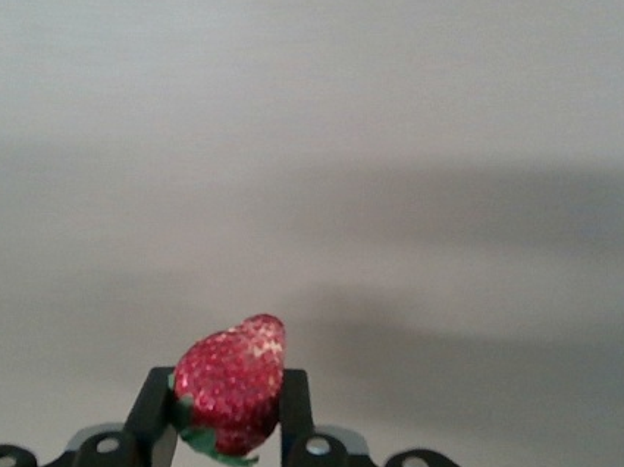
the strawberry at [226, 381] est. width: 0.028 m
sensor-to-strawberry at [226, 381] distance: 0.139 m
